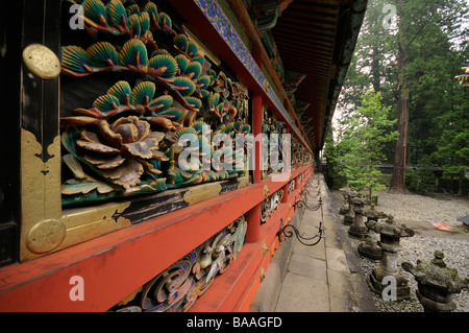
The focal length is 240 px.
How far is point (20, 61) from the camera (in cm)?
80.0
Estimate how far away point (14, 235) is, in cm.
80.7
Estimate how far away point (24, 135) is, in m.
0.809
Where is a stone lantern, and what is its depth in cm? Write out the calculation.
Position in the image: (390, 258)
Opposite edges: (389, 215), (396, 300)
Size in pixels = sqrt((396 - 389)^2 + (300 - 215)^2) = 85 px
Physical size: about 114.8 cm
Distance from the camera = focal length * physical size / size in pixels = 240 * 114.8 / 85 = 324.1 cm
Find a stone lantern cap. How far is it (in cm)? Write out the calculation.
Position in the image: (391, 228)
Opposite edges: (367, 223), (414, 233)
Size in pixels = sqrt((414 - 367)^2 + (233 - 223)^2) = 48 px
Physical size: about 64.4 cm
Distance from the camera = focal length * physical size / size in pixels = 240 * 64.4 / 48 = 322.0 cm
